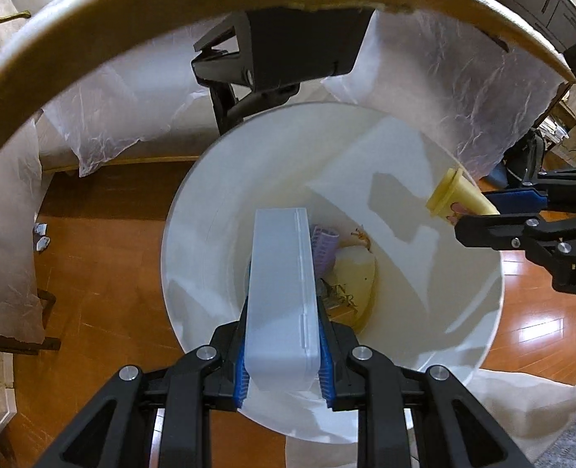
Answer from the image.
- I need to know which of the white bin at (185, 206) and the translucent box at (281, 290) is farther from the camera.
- It's the white bin.
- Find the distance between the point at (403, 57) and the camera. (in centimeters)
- Roughly 39.0 centimeters from the viewpoint.
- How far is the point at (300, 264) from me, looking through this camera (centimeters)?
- 11.0 centimeters.
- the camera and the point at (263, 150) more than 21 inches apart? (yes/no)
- no
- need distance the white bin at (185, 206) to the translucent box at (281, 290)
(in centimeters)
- It's about 12.3 centimeters.
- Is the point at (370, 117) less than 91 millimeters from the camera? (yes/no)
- no
